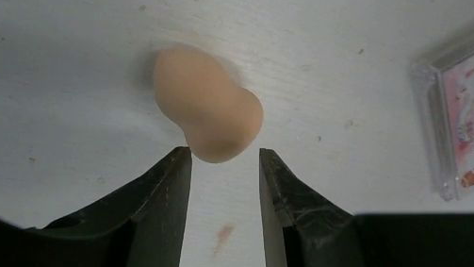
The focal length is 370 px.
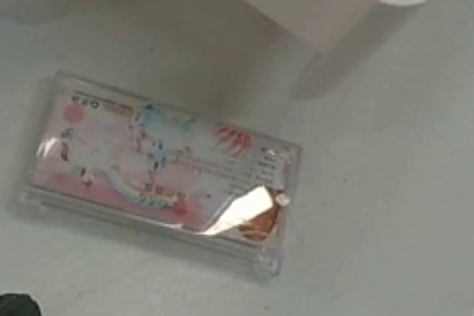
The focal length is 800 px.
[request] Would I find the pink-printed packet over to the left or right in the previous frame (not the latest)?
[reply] right
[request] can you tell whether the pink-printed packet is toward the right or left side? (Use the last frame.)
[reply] left
